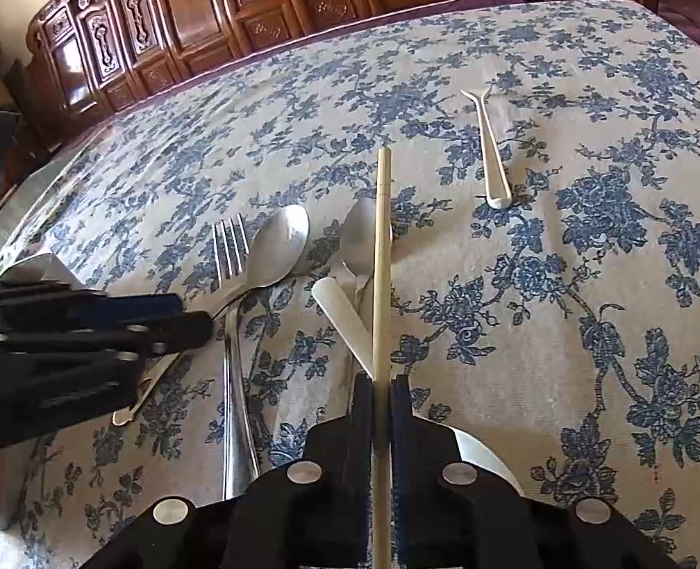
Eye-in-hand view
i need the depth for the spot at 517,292 Approx. 181mm.
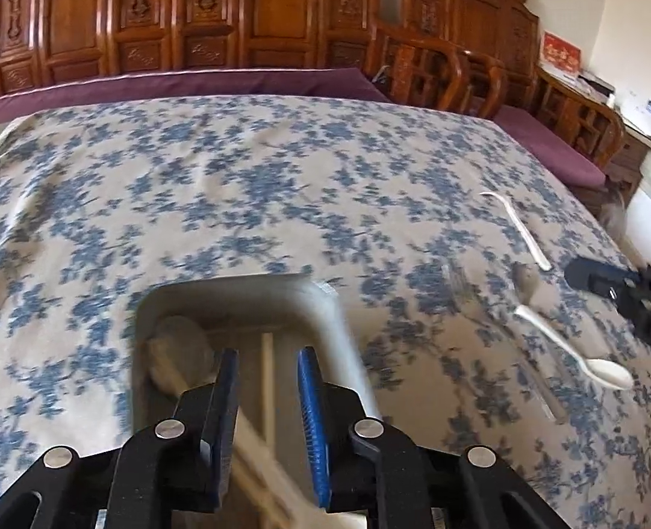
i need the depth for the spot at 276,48 Approx. 1090mm.
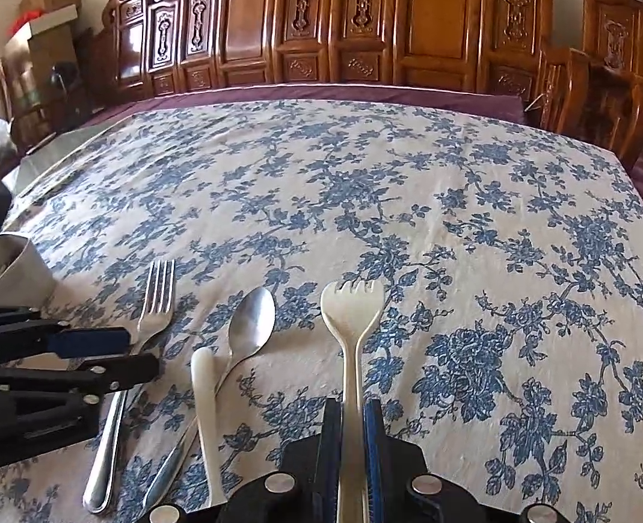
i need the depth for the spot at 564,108 Approx. 499mm.
